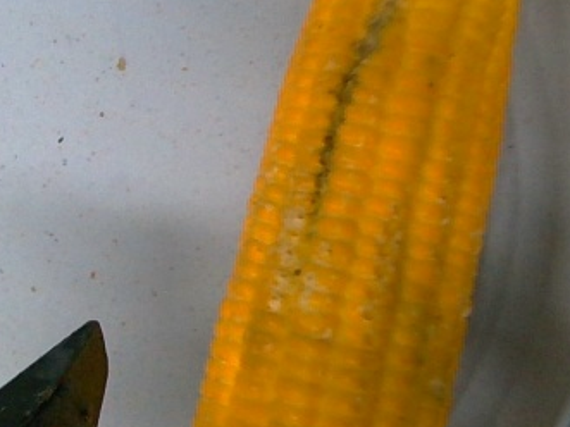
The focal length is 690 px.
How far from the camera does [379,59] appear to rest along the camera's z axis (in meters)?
0.12

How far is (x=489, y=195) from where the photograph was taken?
130mm

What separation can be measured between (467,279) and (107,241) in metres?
0.09

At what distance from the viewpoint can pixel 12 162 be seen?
166mm

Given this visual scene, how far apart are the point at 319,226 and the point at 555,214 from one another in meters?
0.06

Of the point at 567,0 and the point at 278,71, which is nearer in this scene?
the point at 567,0

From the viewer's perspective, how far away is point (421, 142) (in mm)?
119

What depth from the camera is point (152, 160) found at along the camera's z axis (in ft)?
0.54

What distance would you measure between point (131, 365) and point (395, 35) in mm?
98

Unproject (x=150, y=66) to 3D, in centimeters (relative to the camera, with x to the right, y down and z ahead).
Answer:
(-3.2, -3.6, 16.6)

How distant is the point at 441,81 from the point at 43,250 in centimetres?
10.1

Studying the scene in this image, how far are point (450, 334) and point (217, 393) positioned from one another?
44 millimetres

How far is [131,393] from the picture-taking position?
6.45 inches

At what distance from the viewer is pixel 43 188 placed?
16.6cm

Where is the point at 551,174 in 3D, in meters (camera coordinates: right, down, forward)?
(0.059, -0.009, 0.148)

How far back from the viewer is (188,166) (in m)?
0.17

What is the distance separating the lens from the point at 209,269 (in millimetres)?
164

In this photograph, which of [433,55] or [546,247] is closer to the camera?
[433,55]

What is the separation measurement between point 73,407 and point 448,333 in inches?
2.59

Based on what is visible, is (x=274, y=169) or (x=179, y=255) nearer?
(x=274, y=169)

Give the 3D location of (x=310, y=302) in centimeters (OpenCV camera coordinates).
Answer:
(0.5, 1.5, 11.8)
